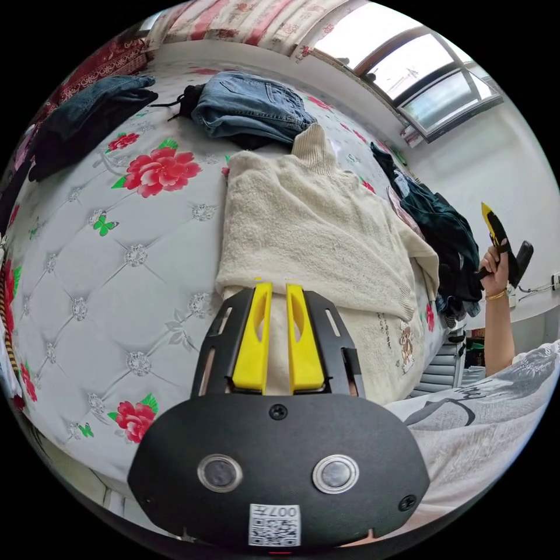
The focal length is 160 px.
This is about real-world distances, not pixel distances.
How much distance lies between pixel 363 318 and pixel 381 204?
16.83 inches

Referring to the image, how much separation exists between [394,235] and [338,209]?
282 millimetres

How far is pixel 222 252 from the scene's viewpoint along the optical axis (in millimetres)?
213

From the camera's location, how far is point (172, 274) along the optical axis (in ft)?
0.636

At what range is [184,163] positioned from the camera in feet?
0.758

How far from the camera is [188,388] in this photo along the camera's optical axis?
0.550ft

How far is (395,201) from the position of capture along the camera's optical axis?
1.992 ft

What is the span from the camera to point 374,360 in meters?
0.296

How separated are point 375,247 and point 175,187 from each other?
1.531ft

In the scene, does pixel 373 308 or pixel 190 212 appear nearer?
pixel 190 212

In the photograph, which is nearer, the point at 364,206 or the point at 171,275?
the point at 171,275

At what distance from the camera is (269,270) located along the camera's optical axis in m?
0.221

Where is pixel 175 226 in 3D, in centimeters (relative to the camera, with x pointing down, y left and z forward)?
(-8.6, 16.2, 20.8)

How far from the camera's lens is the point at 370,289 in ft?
1.034

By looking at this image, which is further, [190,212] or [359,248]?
[359,248]

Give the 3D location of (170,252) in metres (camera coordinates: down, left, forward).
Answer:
(-0.044, 0.160, 0.197)

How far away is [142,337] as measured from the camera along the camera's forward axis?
6.21 inches

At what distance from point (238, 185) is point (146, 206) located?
0.510 feet

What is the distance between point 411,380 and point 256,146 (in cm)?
77.8

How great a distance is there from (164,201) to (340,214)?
0.348 m

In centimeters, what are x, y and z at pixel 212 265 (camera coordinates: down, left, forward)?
(-2.7, 10.2, 22.1)

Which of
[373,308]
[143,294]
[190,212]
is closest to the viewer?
[143,294]

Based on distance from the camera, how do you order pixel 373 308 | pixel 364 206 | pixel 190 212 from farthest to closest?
1. pixel 364 206
2. pixel 373 308
3. pixel 190 212
